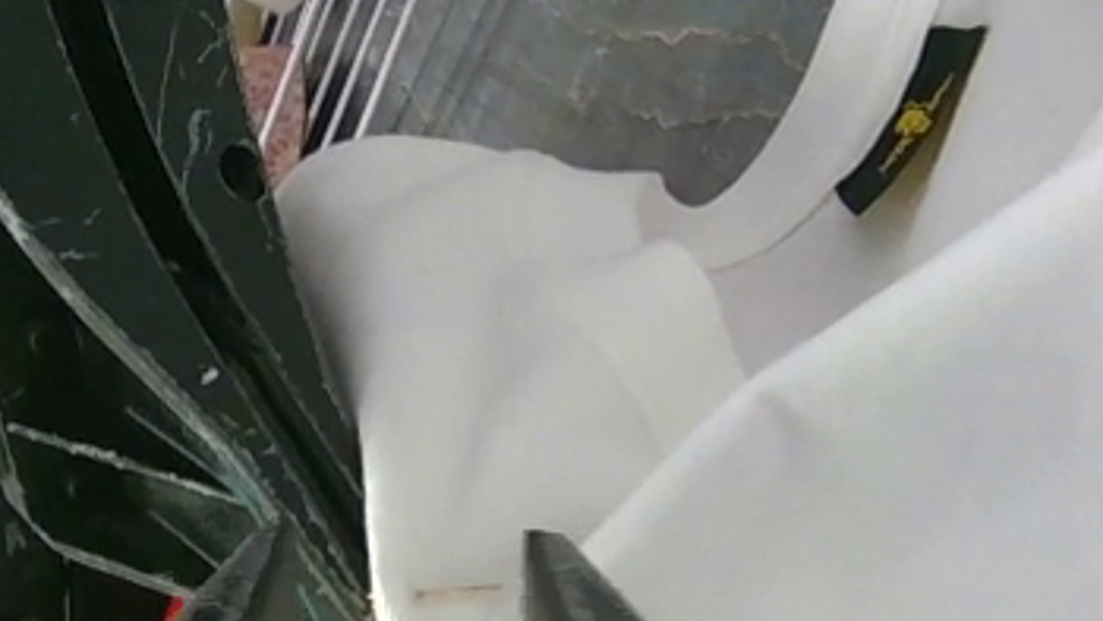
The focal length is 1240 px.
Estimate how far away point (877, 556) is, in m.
0.178
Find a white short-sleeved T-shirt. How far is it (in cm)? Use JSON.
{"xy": [1063, 446], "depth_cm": 18.0}
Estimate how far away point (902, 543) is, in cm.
17.9
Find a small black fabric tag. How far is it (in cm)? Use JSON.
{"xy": [912, 121], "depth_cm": 24.5}
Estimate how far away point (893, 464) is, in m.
0.176
